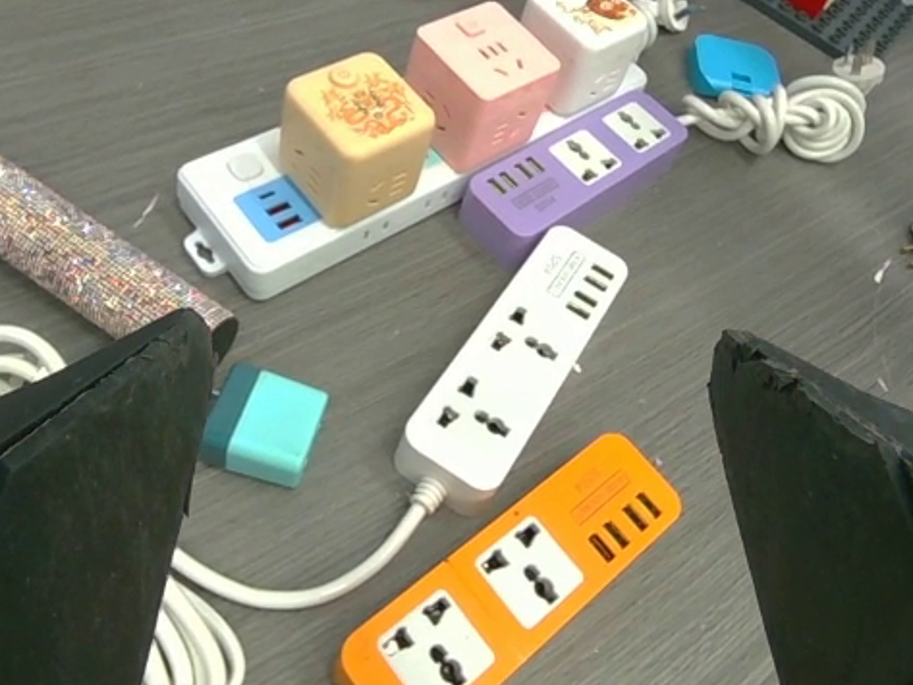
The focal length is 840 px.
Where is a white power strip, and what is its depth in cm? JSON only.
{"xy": [481, 411], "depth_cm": 37.6}
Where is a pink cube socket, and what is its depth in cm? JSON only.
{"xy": [481, 70], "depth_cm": 42.7}
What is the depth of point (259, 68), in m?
0.519
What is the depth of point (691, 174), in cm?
55.1
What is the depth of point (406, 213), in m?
0.452
